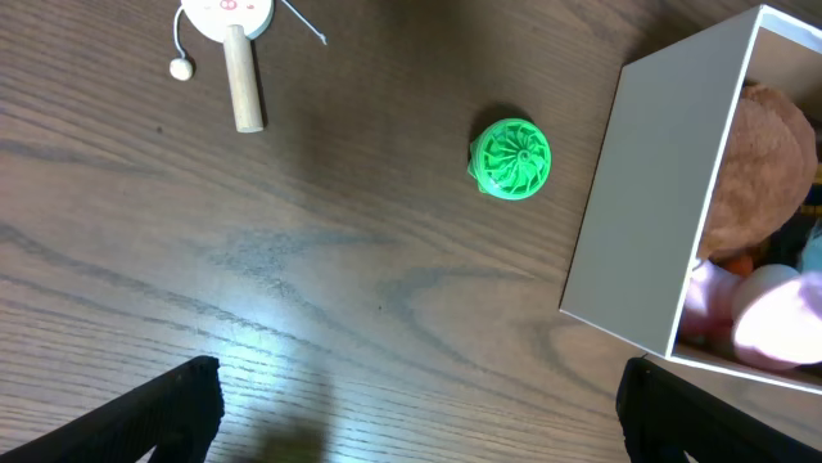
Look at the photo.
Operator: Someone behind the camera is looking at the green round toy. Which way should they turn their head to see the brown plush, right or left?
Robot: right
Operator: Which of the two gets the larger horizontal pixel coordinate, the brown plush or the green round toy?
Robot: the brown plush
